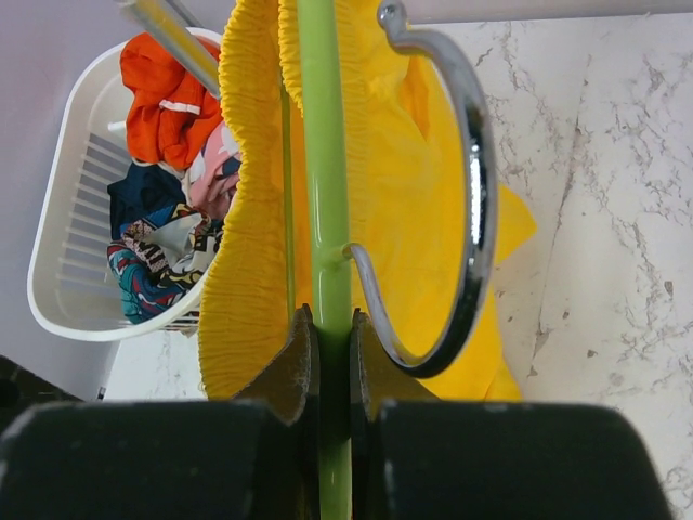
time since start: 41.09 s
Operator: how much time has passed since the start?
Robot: 41.09 s
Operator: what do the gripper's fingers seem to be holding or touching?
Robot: they seem to be on a green pole.
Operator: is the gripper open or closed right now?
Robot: it looks mostly closed, with the fingertips close together.
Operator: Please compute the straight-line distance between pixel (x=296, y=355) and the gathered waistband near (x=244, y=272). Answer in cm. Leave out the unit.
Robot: 9.3
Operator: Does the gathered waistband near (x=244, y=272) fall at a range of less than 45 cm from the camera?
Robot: yep
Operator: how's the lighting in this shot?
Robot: bright and fairly even
